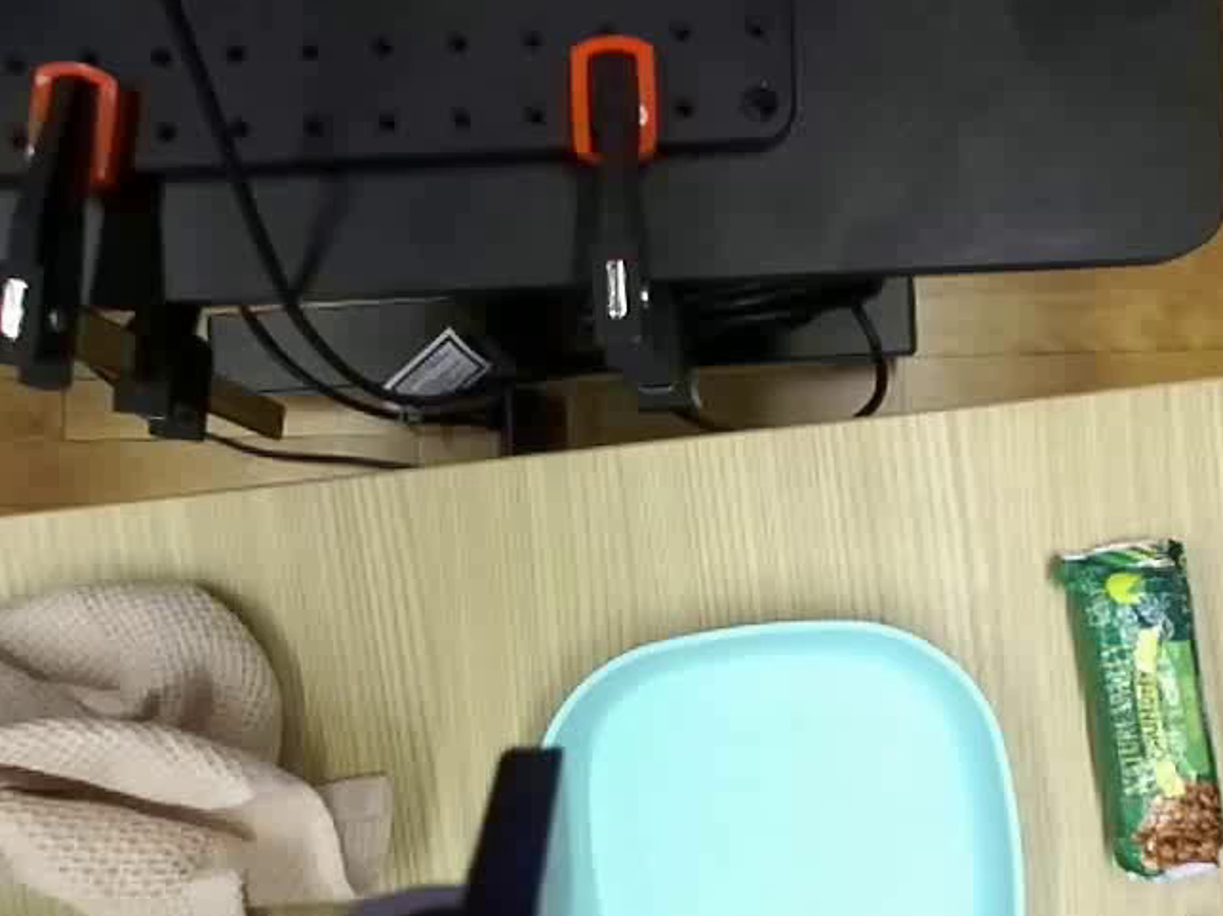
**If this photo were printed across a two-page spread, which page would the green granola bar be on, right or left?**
right

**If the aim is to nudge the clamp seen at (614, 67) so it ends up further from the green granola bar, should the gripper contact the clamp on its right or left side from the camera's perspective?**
right

